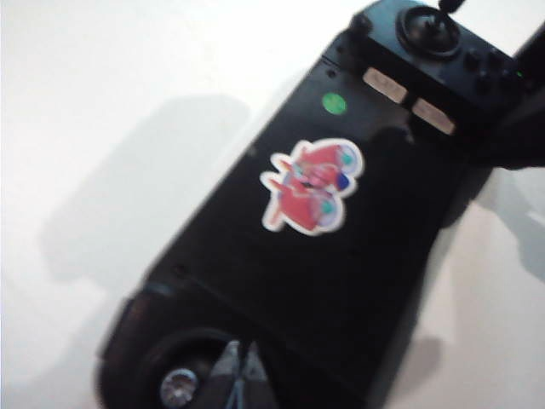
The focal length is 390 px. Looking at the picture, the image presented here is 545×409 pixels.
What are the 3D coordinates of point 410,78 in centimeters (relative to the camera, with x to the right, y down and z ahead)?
(5.7, -5.6, 17.1)

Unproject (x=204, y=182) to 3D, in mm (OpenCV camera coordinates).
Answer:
(-32, -10, 166)

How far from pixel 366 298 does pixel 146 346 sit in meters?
0.072

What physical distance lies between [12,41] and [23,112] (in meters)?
0.035

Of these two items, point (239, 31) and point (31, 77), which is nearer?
point (31, 77)

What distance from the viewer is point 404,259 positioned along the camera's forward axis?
0.467 ft

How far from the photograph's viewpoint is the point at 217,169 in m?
0.170

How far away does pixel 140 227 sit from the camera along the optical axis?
0.501 ft

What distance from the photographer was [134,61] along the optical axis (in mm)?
176

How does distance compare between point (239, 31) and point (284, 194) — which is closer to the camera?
point (284, 194)

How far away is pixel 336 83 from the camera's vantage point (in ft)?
0.553

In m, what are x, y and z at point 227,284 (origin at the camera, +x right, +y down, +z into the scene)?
(-0.017, 0.025, 0.125)

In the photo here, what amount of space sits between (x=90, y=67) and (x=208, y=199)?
86 mm

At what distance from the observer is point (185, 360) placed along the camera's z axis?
0.109m

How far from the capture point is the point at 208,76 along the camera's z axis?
7.24 inches

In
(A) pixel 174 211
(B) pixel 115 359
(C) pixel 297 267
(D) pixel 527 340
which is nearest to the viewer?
(B) pixel 115 359

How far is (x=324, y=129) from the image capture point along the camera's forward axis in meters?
0.158

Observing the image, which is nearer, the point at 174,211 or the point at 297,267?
the point at 297,267

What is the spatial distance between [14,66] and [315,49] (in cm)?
14.0

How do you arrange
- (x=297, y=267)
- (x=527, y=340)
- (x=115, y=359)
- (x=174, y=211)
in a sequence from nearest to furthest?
(x=115, y=359) < (x=297, y=267) < (x=174, y=211) < (x=527, y=340)

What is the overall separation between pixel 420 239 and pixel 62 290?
13.2cm

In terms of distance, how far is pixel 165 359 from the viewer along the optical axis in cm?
10.7
